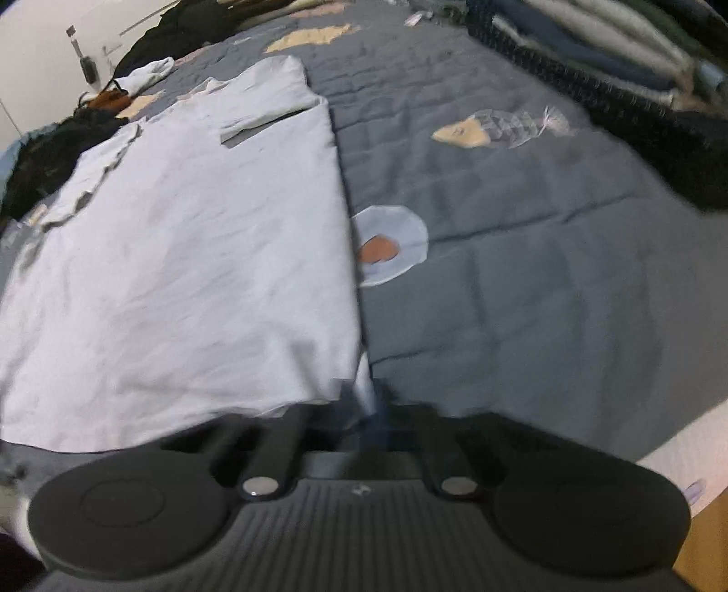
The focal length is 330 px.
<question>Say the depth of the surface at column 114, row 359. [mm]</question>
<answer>Roughly 205 mm</answer>
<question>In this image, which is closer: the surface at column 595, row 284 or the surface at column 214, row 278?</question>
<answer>The surface at column 595, row 284</answer>
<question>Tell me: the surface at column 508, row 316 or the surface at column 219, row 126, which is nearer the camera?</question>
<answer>The surface at column 508, row 316</answer>
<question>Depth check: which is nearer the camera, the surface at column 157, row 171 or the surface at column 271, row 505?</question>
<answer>The surface at column 271, row 505</answer>
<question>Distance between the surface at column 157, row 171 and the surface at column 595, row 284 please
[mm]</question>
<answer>Roughly 471 mm</answer>
